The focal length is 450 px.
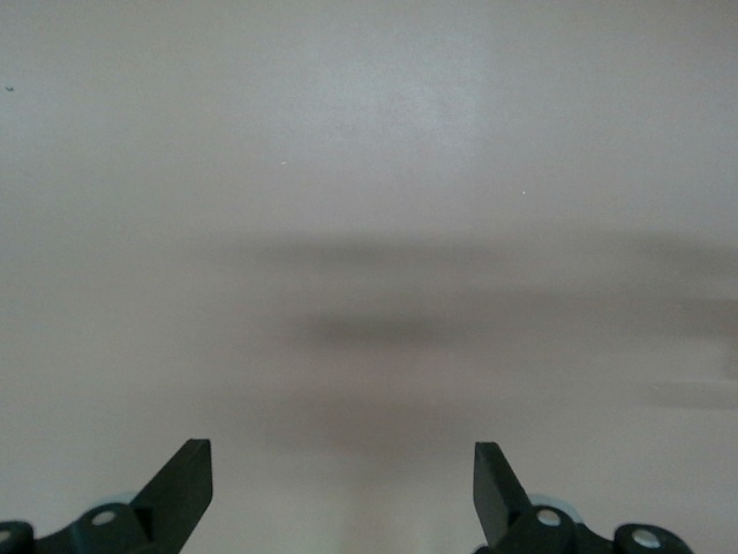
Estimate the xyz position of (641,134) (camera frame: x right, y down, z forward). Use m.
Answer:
(0.295, -0.162, 0.486)

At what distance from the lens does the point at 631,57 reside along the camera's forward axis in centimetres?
46.6

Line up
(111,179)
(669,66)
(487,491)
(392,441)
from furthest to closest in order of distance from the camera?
(392,441) > (111,179) > (669,66) > (487,491)

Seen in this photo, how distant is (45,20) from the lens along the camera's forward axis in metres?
0.471

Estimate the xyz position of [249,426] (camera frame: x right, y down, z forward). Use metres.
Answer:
(-0.164, 0.192, 0.593)

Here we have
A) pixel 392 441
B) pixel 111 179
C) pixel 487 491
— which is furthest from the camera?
pixel 392 441

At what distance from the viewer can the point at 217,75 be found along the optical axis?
48.2 cm

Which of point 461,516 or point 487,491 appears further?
point 461,516

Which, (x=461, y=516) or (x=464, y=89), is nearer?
(x=464, y=89)

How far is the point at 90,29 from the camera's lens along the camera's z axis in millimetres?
473

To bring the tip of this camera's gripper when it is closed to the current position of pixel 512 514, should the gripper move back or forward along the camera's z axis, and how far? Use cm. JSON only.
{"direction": "back", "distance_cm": 5.2}

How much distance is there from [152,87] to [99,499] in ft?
1.844

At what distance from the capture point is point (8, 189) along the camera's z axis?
0.519 meters

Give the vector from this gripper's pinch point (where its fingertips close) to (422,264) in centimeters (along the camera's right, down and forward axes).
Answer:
(7.0, -8.2, 36.7)

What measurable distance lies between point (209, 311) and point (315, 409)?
18.5 cm

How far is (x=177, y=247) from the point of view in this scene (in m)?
0.533

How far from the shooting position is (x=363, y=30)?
46.6 centimetres

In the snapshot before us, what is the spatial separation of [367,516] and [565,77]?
607mm

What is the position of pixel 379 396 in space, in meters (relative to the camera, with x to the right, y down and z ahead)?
(0.009, 0.148, 0.577)

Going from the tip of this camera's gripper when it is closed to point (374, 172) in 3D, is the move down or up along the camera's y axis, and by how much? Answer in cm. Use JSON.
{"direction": "up", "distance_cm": 18.6}

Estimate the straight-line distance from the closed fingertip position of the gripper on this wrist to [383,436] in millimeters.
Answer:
451

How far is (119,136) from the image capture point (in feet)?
1.642

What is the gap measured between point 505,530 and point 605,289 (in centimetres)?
48.9

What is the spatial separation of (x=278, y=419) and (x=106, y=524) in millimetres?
507

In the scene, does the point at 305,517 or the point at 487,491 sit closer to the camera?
the point at 487,491

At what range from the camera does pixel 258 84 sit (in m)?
0.483

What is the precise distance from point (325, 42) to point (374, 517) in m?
0.608
